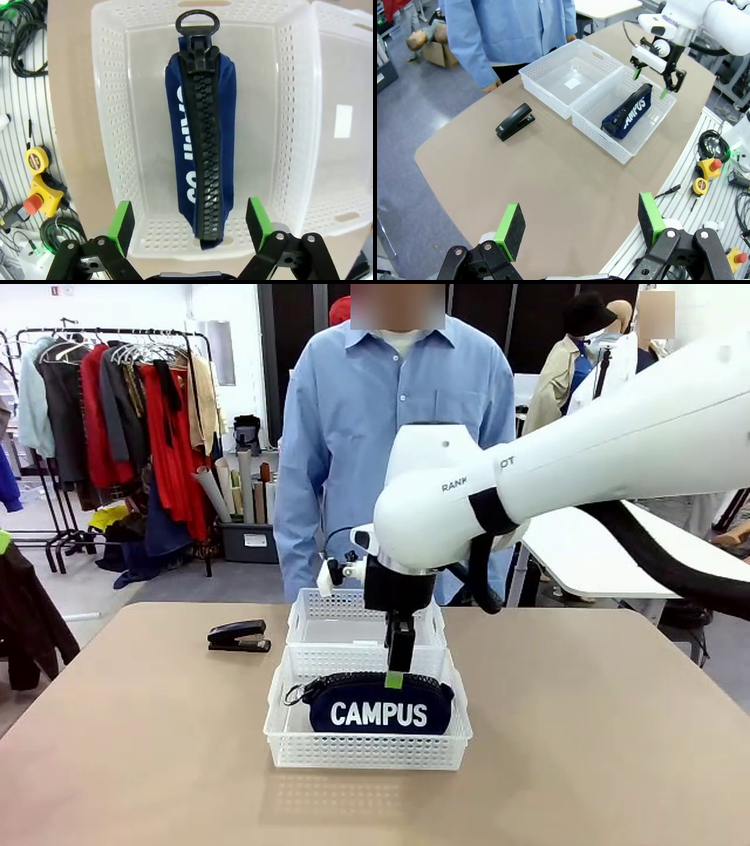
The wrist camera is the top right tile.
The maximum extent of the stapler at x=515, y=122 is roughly 119 millimeters.
